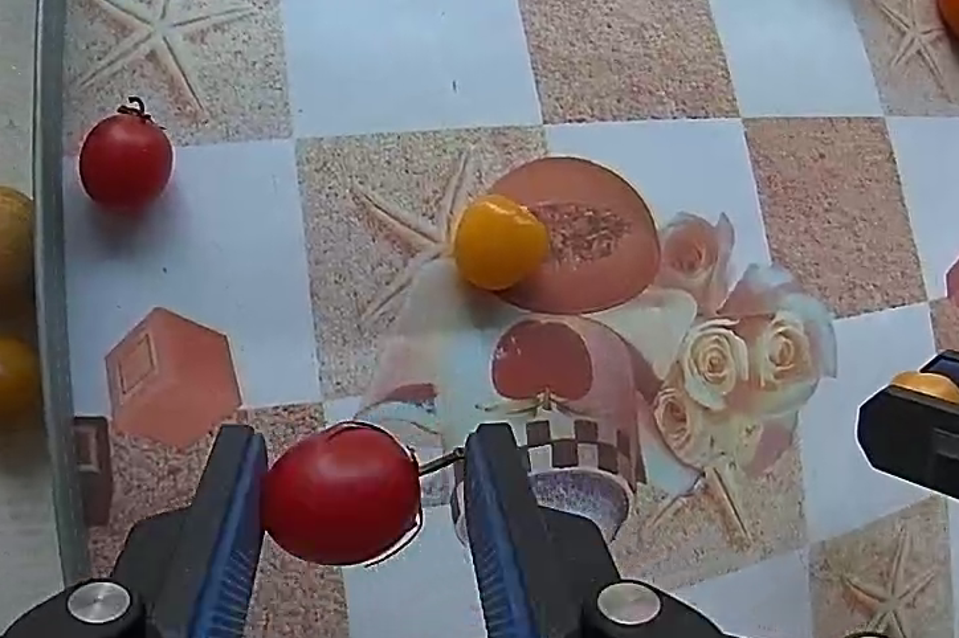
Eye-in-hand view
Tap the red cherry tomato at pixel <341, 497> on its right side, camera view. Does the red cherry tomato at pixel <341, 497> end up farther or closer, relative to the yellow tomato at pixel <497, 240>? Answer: farther
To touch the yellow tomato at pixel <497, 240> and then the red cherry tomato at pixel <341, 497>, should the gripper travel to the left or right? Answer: left
